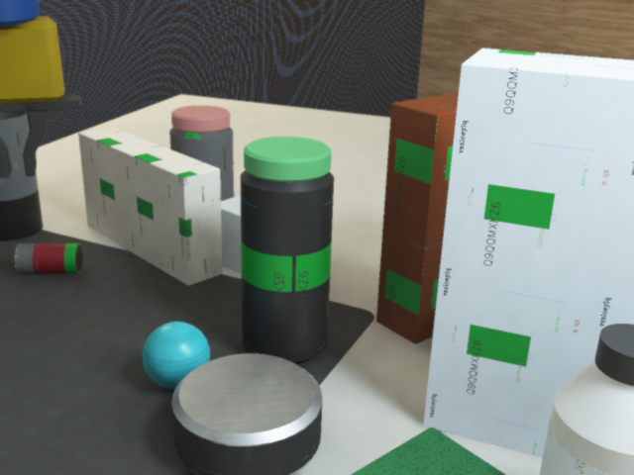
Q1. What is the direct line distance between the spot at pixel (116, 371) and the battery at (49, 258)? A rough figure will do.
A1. 164mm

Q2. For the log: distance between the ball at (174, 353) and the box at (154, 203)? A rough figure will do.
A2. 198mm

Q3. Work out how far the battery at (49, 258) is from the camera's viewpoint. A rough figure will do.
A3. 601mm

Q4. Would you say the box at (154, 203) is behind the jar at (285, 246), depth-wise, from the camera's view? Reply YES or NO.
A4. YES

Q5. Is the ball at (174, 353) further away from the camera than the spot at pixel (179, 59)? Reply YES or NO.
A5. NO

